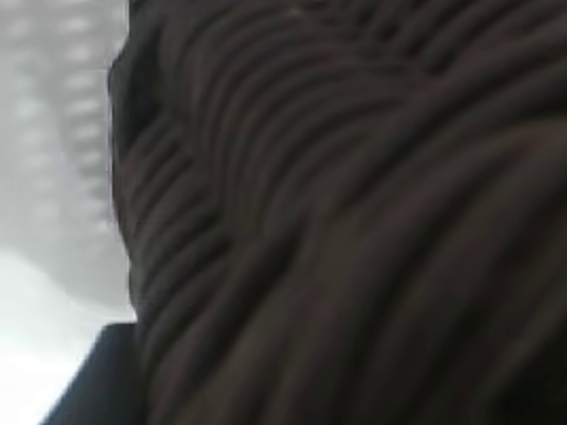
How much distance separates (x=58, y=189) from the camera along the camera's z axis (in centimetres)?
21.8

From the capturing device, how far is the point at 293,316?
76 millimetres

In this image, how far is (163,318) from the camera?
3.90 inches

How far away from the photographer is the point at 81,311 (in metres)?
0.236

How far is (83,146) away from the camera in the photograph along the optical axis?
0.215m

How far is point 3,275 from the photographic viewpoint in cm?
22.3

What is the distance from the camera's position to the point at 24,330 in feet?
0.762

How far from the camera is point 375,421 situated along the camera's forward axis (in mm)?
72

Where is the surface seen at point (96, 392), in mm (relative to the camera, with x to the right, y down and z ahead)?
(-17, 16, 100)

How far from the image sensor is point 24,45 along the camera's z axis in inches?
7.82
